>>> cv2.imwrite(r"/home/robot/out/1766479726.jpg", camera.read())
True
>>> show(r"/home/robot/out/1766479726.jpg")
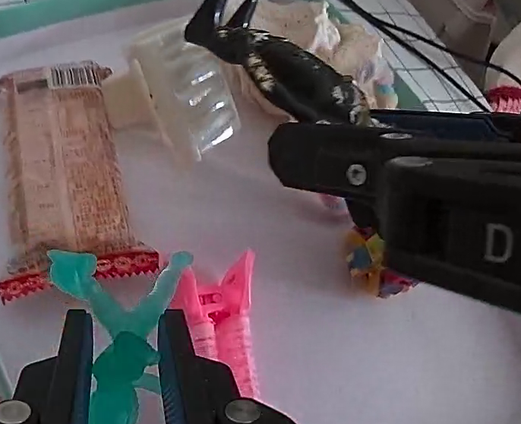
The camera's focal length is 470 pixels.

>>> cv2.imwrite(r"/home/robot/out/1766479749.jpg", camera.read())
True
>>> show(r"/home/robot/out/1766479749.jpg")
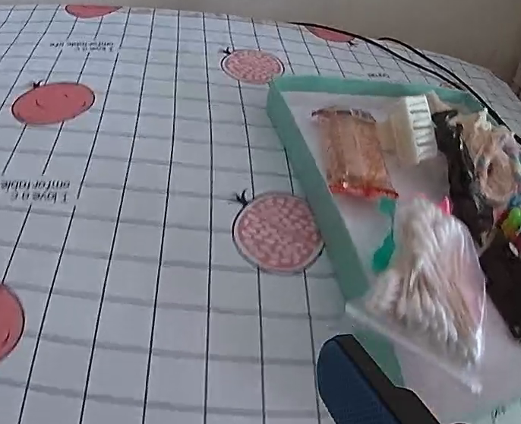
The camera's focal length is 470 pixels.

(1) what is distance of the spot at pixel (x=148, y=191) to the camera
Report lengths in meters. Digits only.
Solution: 0.307
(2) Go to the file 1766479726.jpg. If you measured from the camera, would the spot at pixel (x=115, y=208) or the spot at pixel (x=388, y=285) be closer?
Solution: spot at pixel (x=115, y=208)
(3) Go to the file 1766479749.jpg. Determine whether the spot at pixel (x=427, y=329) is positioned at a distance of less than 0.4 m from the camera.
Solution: Yes
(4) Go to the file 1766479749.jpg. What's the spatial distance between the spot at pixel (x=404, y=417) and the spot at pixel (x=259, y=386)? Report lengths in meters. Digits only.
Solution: 0.157
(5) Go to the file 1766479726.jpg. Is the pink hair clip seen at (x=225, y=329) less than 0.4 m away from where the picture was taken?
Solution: Yes
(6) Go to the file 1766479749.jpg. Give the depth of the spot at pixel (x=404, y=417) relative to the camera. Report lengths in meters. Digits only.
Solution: 0.082
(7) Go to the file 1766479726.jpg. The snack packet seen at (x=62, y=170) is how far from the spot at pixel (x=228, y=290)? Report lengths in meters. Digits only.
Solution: 0.071
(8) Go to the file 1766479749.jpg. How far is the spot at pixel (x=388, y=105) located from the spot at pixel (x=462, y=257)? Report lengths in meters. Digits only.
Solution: 0.232
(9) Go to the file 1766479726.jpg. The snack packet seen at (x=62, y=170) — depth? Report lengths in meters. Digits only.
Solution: 0.152
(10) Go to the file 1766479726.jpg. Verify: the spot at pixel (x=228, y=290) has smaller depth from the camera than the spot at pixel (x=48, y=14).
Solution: Yes
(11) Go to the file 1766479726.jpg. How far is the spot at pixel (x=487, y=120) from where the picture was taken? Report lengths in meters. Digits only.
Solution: 0.141
